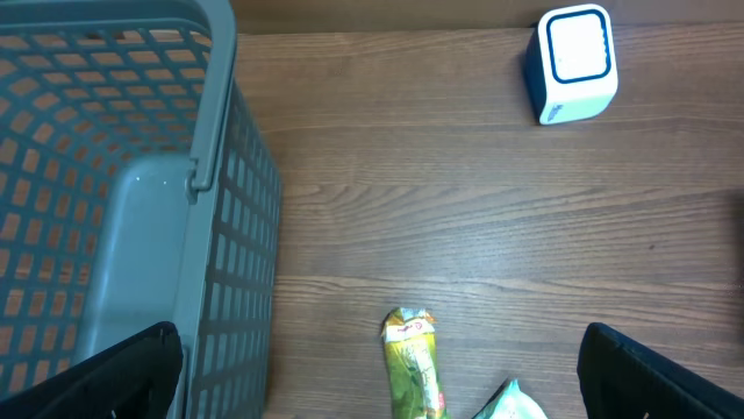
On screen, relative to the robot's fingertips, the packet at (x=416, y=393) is lower.
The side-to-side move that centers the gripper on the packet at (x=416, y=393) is 5 cm to the right.
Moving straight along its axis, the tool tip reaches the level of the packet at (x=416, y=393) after 21 cm.
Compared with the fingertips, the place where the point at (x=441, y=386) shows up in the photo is lower.
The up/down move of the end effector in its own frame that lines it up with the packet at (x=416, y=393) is 29 cm down.
